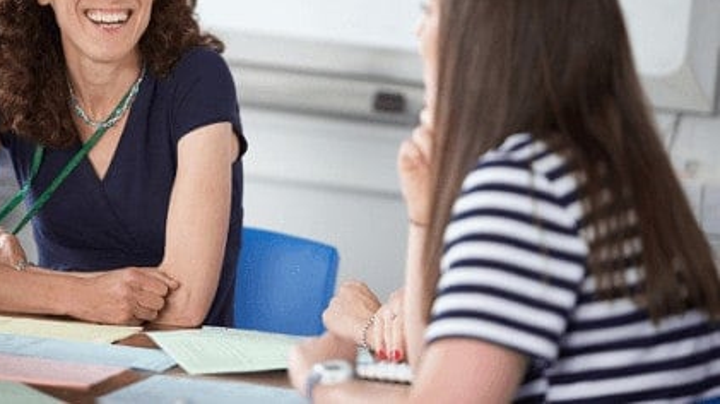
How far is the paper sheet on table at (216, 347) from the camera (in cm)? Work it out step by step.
Opposite edges: (150, 339), (305, 339)
True span ~ 15.4 cm
Apparent span = 305 - 150 = 155 px
Focal length ~ 2650 px
Distance from the camera = focal length * true span / apparent span = 2650 * 15.4 / 155 = 263.3 cm
